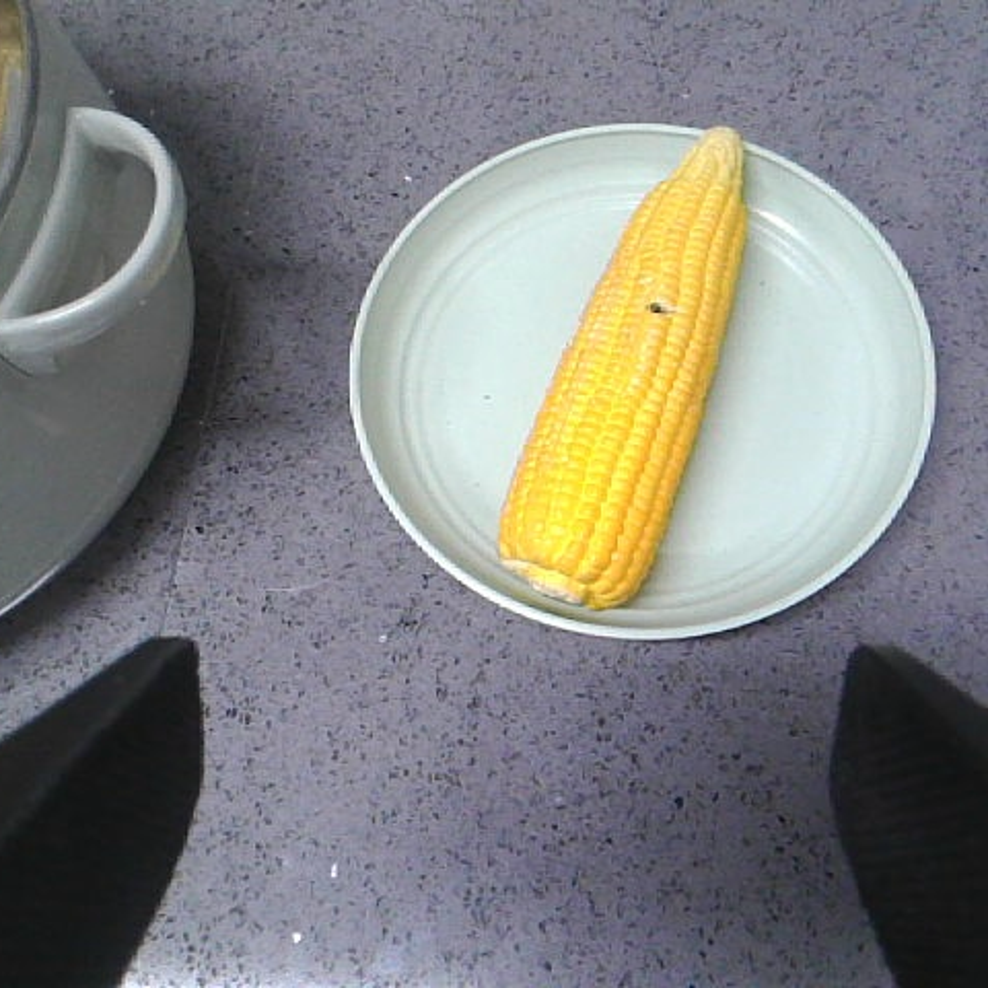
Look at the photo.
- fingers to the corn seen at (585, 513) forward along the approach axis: 0.179 m
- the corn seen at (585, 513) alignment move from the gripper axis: right by 0.018 m, down by 0.053 m
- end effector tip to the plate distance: 0.251 m
